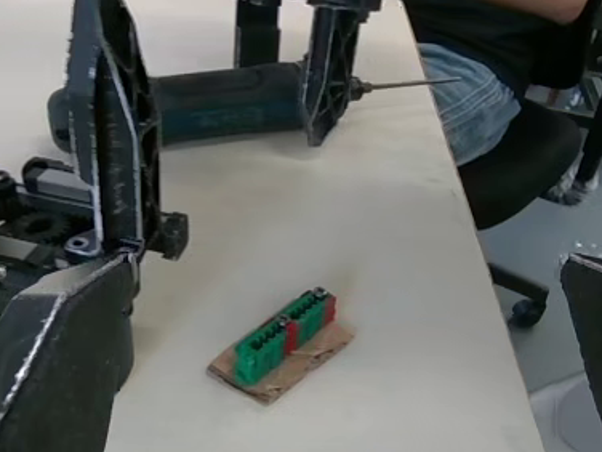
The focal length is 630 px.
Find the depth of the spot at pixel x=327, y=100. Close to 35.9 cm.
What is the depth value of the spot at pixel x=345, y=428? 21.5 cm, roughly.
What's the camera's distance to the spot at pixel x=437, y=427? The depth is 21.9 cm.
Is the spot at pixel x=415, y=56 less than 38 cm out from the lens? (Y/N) N
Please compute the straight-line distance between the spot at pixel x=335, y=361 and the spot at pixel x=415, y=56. roughly 33.1 cm
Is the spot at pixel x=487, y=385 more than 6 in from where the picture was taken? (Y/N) Y
